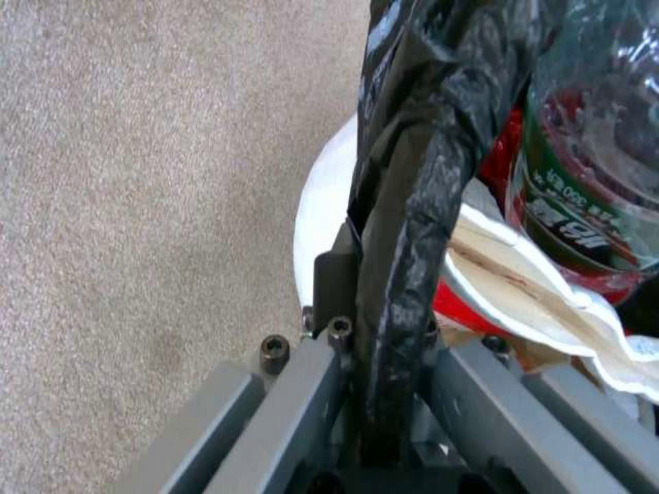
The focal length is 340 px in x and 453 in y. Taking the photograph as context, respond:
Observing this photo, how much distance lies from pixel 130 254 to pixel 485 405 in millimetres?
340

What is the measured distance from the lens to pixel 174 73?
1.112 feet

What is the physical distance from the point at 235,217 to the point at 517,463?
333 mm

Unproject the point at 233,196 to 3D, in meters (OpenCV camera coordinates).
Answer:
(-0.104, -0.041, 0.362)

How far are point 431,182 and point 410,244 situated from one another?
0.040ft

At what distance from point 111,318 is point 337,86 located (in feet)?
1.019

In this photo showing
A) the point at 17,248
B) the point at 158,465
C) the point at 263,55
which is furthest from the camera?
the point at 263,55

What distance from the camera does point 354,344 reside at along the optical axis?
92 millimetres

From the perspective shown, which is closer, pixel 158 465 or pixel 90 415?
pixel 158 465

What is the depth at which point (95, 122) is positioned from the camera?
1.028 feet

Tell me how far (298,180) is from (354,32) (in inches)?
6.35

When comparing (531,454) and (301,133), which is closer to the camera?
(531,454)

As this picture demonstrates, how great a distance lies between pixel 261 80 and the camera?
37.4 centimetres

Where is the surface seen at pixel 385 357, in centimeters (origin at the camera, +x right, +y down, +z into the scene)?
(1.3, 2.0, 8.0)

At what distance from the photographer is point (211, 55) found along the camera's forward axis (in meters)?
0.353

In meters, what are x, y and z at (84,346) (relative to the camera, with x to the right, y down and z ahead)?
(-0.230, 0.070, 0.311)

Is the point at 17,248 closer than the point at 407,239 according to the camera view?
No

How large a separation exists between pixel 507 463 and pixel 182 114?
0.359 m

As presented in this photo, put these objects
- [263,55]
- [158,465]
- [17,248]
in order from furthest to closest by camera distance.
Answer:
1. [263,55]
2. [17,248]
3. [158,465]

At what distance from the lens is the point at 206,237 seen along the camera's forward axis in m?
0.352

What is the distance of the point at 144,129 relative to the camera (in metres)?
0.329

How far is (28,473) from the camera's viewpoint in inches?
11.60

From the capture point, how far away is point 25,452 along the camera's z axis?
294 mm
